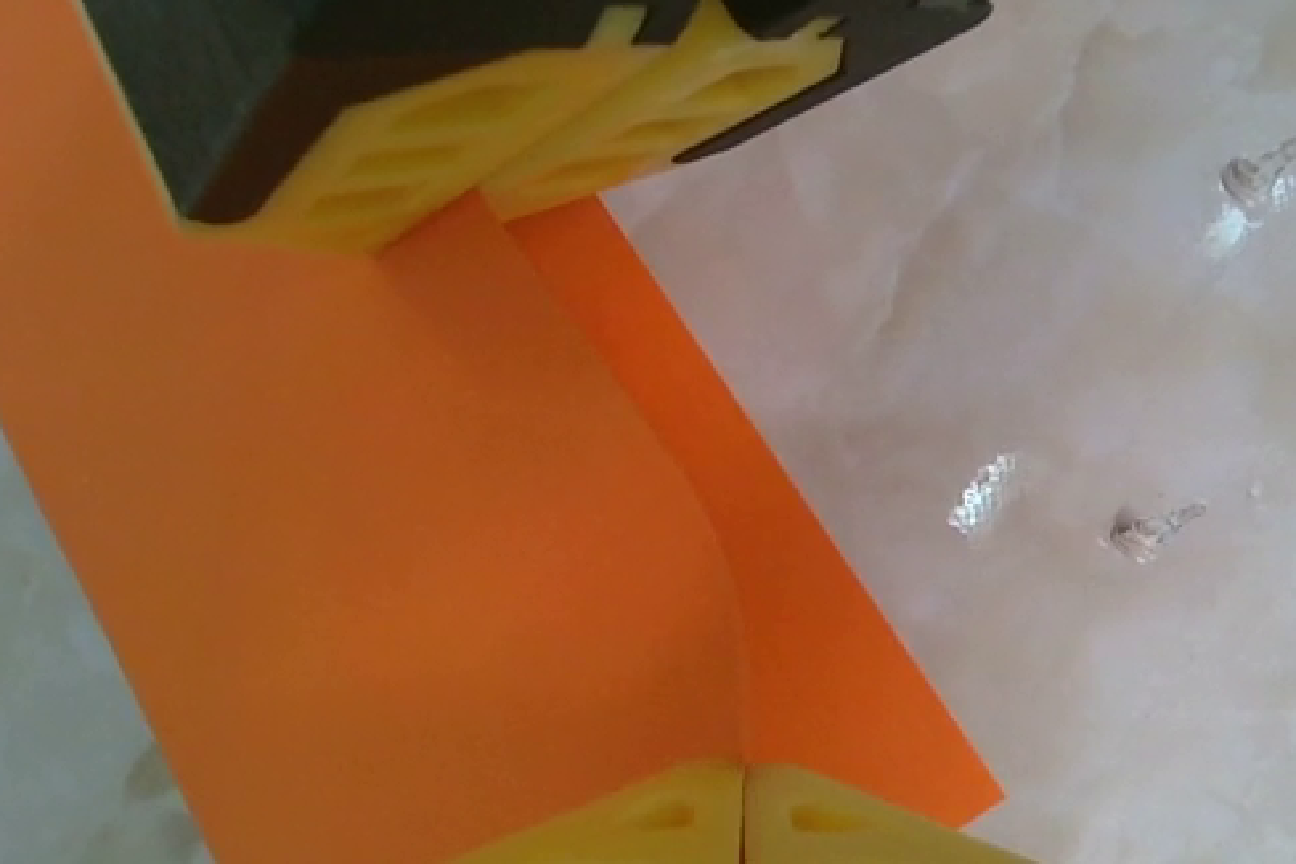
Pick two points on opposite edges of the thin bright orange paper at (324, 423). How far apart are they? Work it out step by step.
Real size ≈ 9.0 cm
Edge pixels: (85, 587), (610, 228)
Apparent size = √((610 - 85)² + (587 - 228)²) = 636 px
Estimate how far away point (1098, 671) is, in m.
0.137
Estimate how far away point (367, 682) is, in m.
0.130
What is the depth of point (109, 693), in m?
0.152
